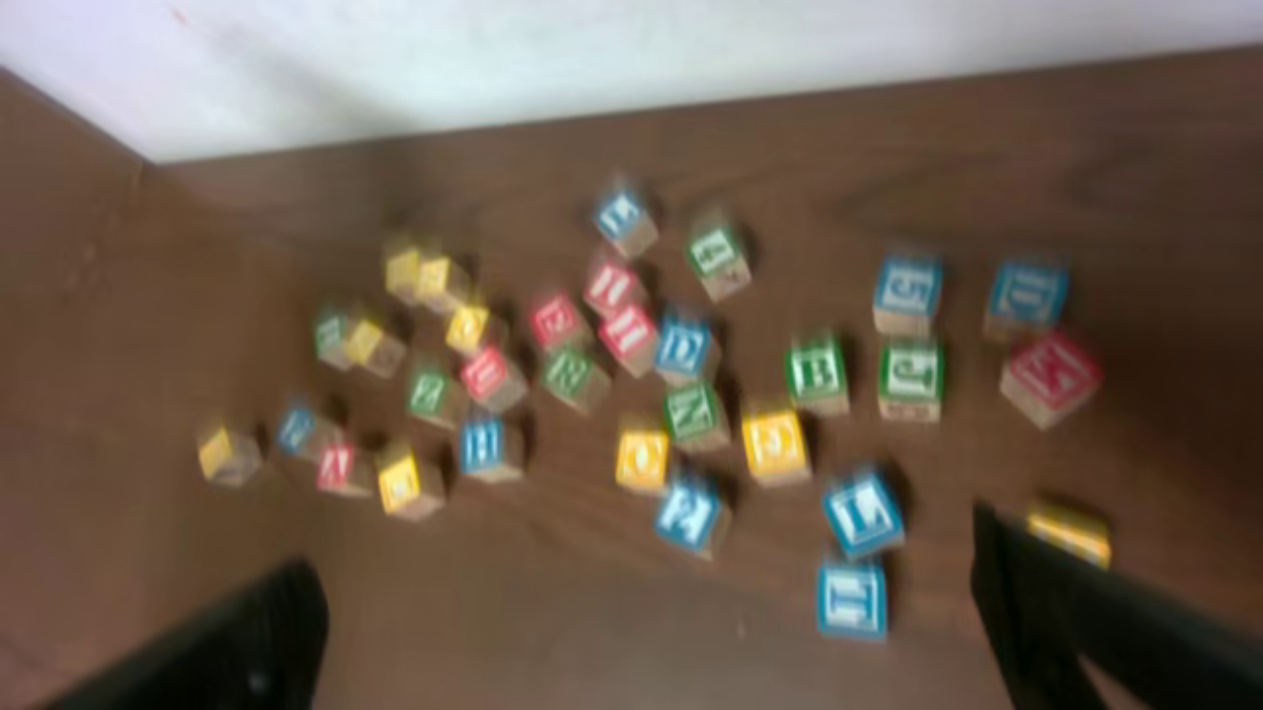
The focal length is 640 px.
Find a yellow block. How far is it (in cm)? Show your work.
Position in the image: (770, 430)
Endpoints: (768, 413), (780, 473)
Size in the image = √((780 − 768)² + (473 − 413)²) = 61 px
Real size ≈ 3.3 cm
Depth = focal length × real size / size in the image = 640 × 3.3 / 61 = 34.6 cm
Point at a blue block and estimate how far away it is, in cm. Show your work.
Position in the image: (849, 584)
Endpoints: (852, 567), (852, 638)
Size in the image = 638 − 567 = 71 px
Real size ≈ 3.1 cm
Depth = focal length × real size / size in the image = 640 × 3.1 / 71 = 27.9 cm
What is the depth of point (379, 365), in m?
0.503
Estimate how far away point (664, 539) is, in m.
0.375
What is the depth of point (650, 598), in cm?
36.5
